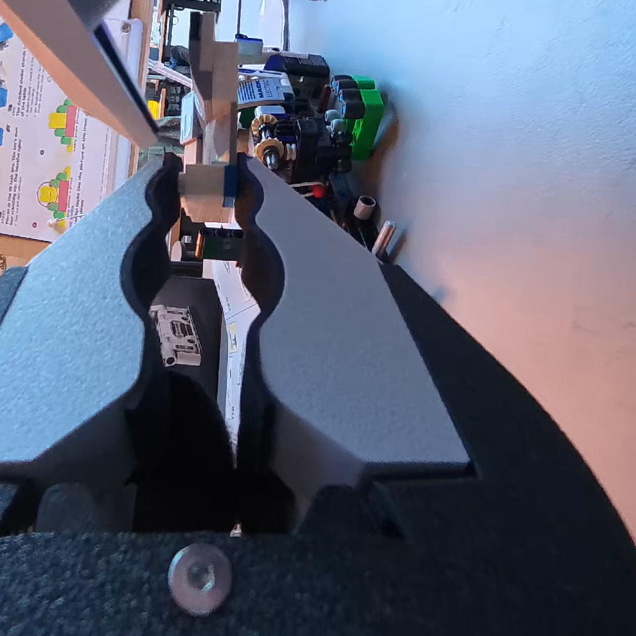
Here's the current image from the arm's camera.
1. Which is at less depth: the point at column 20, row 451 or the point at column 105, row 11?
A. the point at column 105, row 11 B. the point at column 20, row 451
B. the point at column 20, row 451
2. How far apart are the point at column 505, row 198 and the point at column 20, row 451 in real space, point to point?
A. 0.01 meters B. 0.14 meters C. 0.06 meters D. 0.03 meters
B. 0.14 meters
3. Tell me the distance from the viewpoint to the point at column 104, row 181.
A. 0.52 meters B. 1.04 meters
A. 0.52 meters
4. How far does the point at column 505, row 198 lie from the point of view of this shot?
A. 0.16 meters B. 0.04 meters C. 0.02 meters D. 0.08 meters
A. 0.16 meters
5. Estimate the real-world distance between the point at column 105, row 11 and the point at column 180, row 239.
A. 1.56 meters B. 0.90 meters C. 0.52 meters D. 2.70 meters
B. 0.90 meters
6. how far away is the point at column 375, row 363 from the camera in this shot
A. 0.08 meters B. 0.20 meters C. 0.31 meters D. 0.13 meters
A. 0.08 meters
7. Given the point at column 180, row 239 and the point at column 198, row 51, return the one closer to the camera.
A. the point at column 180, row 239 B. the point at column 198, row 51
B. the point at column 198, row 51
